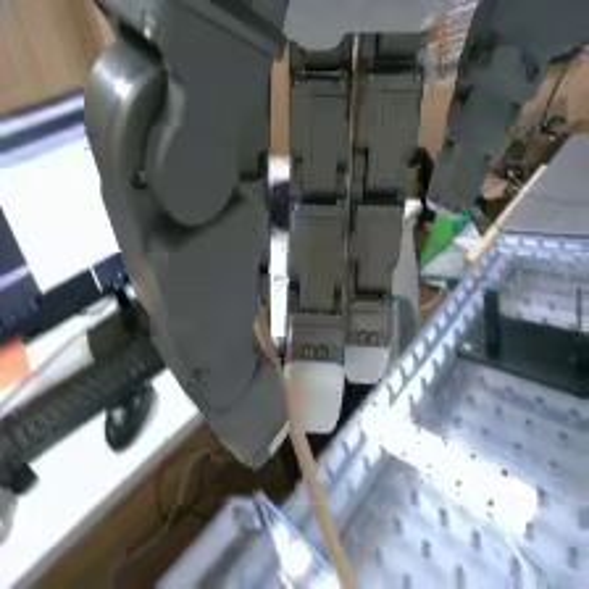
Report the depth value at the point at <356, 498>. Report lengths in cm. 31.0 centimeters
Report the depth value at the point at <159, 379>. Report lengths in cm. 65.8 centimeters
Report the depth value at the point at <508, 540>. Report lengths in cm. 25.0 centimeters
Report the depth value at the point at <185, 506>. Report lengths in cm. 141.3 centimeters
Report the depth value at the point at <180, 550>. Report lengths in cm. 127.5 centimeters
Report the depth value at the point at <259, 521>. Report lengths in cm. 25.8 centimeters
